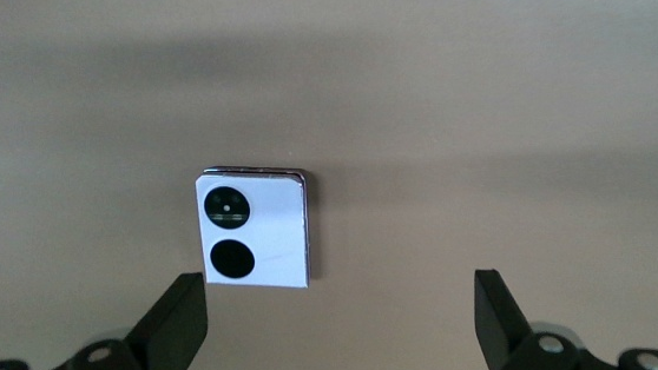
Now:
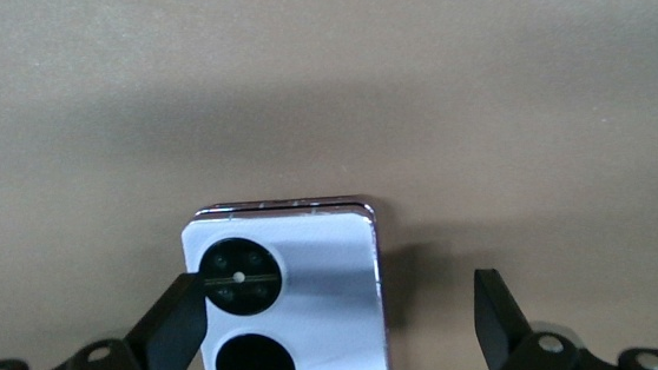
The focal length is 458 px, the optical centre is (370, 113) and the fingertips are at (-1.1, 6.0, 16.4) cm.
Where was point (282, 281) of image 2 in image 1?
[250, 212]
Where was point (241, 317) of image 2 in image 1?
[226, 230]
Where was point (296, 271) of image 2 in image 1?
[258, 207]
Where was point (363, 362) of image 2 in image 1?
[293, 260]
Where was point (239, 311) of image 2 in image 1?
[226, 226]
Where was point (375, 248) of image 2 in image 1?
[302, 199]
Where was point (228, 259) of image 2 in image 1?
[221, 198]
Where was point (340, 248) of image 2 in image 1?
[283, 197]
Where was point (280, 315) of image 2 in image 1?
[248, 230]
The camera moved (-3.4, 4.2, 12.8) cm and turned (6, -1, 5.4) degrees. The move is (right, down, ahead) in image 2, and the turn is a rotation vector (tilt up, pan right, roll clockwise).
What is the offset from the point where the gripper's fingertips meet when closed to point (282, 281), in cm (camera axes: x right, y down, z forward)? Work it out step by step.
Same point in image 1: (250, 212)
Lens distortion: small
Corrected for the turn = (250, 212) rotated by (-6, 1, -5.4) degrees = (267, 274)
Parallax in x = 267 - 282 = -15 px
Pixels from centre = 267 - 370 = -103 px
Depth = (focal length × move right - pixels from centre × move ahead) / parallax = (458 × (-3.4) - (-103) × 12.8) / (-15) = (-1557.2 - (-1318.4)) / (-15) = -238.8 / (-15) = 15.9 cm
Right of the camera = (x - centre x) × depth / focal length = (282 - 370) × 15.9 / 458 = -3.1 cm
Down from the camera = (y - centre y) × depth / focal length = (281 - 113) × 15.9 / 458 = 5.8 cm
Offset = (right, down, depth) - fingertips = (-3.1, 5.8, 15.9) - (-1.1, 6.0, 16.4) = (-2.0, -0.2, -0.5) cm
If I closed now, would that point be between the fingertips? maybe
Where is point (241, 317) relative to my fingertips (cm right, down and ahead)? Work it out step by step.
Same point in image 1: (226, 230)
Lens distortion: small, but there's too little parallax to triangulate reliably
Depth by eye ≈ 17.1 cm
Right of the camera = (x - centre x) × depth / focal length = (241 - 370) × 17.1 / 458 = -4.8 cm
Down from the camera = (y - centre y) × depth / focal length = (317 - 113) × 17.1 / 458 = 7.6 cm
Offset = (right, down, depth) - fingertips = (-4.8, 7.6, 17.1) - (-1.1, 6.0, 16.4) = (-3.7, 1.6, 0.7) cm
If I closed now, would that point be between the fingertips? maybe
